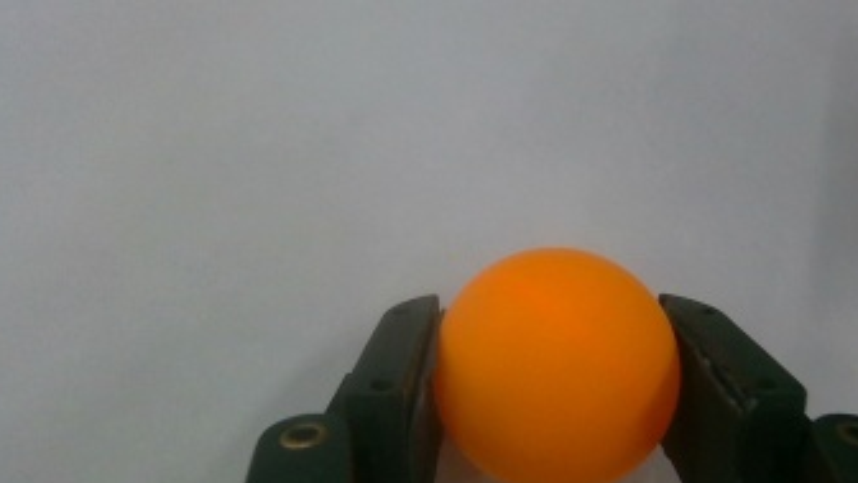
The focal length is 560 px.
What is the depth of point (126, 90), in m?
0.145
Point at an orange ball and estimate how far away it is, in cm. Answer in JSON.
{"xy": [557, 364], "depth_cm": 6.7}
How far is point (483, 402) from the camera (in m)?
0.071
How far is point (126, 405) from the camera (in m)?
0.103
